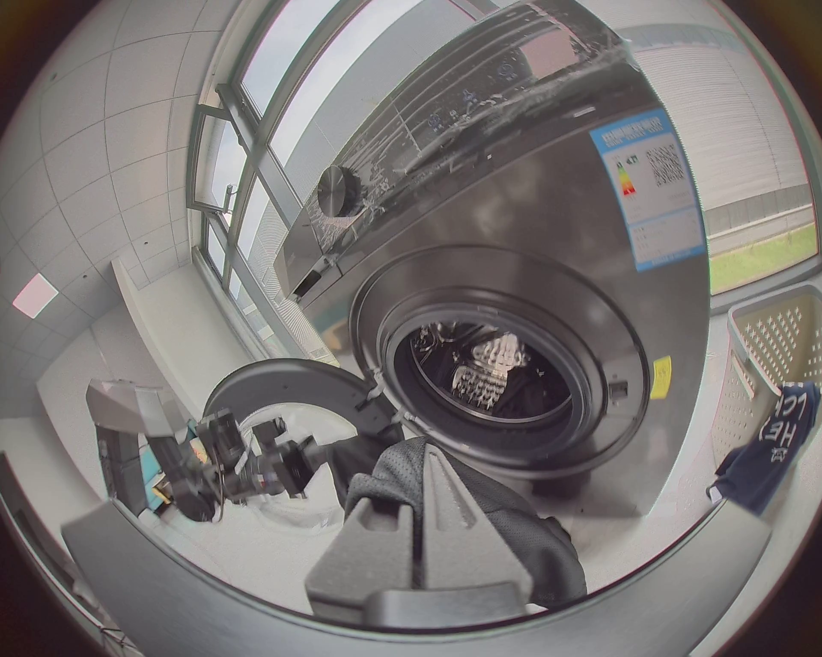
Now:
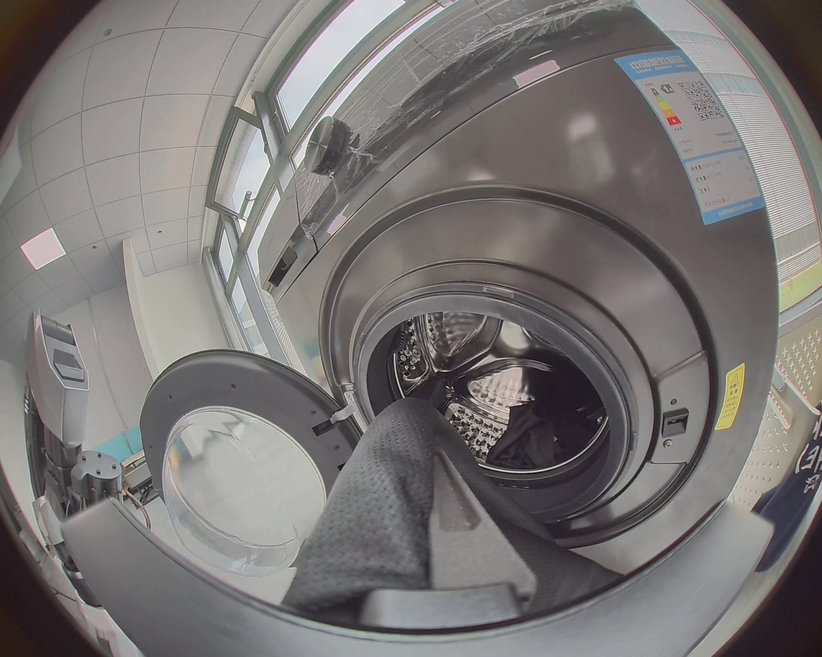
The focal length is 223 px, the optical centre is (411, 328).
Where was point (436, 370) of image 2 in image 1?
[442, 340]
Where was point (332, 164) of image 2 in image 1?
[347, 209]
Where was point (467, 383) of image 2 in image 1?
[471, 348]
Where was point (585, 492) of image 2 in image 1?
[562, 434]
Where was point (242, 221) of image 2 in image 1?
[227, 215]
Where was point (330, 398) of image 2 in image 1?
[363, 380]
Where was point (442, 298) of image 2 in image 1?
[447, 312]
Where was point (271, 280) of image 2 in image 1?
[296, 292]
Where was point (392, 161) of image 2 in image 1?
[402, 217]
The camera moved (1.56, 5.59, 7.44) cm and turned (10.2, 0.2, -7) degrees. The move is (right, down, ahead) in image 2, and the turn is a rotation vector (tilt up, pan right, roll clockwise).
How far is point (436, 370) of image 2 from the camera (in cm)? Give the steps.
Same point in image 1: (442, 340)
Lens distortion: small
With the camera's turn undone = (442, 340) rotated by (-10.2, -0.2, 7) degrees = (438, 384)
Disparity in y = 384 - 370 = 14 px
Pixels from centre = 384 - 328 = 56 px
Depth = (focal length * move down - pixels from centre * move ahead) / disparity = (223 * 5.59 - 56 * 7.44) / 14 = (1246.57 - 416.64) / 14 = 829.93 / 14 = 59.3 cm
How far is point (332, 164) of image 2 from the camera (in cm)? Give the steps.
Same point in image 1: (347, 209)
Lens distortion: too large to triangulate
Depth ~ 17.2 cm
